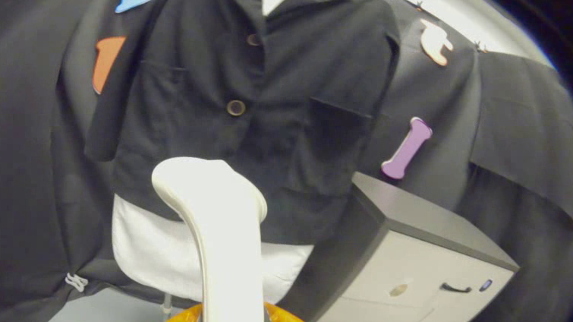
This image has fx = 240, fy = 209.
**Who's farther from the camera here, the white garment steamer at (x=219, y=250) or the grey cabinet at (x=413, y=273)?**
The grey cabinet

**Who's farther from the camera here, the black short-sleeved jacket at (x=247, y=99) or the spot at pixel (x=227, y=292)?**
The black short-sleeved jacket at (x=247, y=99)

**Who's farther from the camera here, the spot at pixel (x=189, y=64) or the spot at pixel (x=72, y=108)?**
The spot at pixel (x=72, y=108)

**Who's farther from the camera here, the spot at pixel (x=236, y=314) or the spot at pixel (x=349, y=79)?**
The spot at pixel (x=349, y=79)

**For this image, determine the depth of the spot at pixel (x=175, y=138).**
28.6 cm

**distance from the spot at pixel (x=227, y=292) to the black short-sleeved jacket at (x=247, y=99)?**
26.3 cm

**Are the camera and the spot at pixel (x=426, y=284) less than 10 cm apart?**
No

